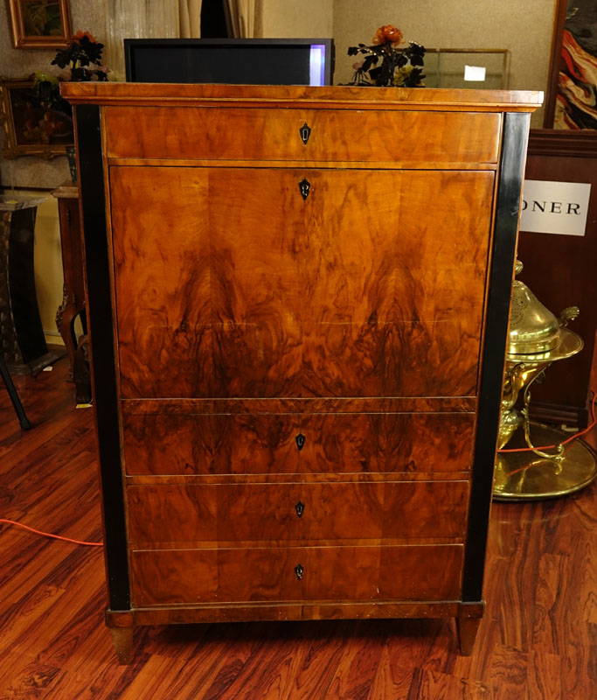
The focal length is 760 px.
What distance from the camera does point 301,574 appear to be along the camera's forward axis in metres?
2.00

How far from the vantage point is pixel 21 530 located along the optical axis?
2691 millimetres

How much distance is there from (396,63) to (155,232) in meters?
2.23

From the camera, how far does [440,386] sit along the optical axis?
1852 mm

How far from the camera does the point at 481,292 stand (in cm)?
178

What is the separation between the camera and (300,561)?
199 cm

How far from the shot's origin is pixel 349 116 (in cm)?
164

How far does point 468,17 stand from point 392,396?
5.31 meters

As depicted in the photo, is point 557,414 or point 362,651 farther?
point 557,414

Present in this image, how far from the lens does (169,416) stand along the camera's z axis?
1851mm

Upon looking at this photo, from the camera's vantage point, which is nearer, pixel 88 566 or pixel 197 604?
pixel 197 604

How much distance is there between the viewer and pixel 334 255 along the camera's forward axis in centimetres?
174

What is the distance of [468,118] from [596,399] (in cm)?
261

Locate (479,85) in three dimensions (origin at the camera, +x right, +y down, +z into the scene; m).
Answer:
(1.50, -2.19, 6.29)

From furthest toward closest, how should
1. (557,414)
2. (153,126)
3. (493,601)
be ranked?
1. (557,414)
2. (493,601)
3. (153,126)

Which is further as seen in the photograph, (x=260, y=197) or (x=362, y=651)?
(x=362, y=651)

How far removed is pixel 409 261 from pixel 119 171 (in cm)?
68

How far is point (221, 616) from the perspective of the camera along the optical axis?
202 centimetres

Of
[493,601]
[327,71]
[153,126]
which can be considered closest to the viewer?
[153,126]

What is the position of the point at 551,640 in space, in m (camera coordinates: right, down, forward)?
(0.72, 0.83, 2.16)

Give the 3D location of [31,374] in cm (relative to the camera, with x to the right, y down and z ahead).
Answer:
(-145, 13, 414)

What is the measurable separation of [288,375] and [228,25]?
9.70ft

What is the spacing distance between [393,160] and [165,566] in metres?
1.16
